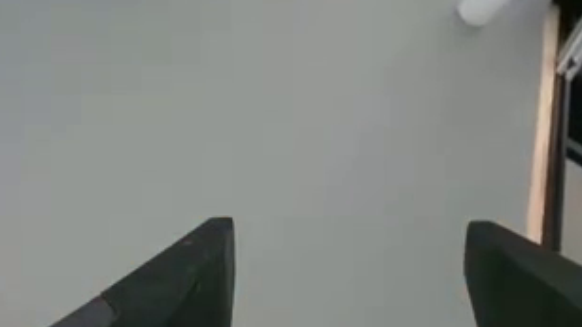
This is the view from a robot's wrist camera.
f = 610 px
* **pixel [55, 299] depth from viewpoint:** 34 cm
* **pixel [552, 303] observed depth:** 8 cm
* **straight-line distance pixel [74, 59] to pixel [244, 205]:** 15 cm
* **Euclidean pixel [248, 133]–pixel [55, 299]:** 17 cm
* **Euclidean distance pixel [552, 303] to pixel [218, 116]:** 37 cm
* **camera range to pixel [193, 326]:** 8 cm
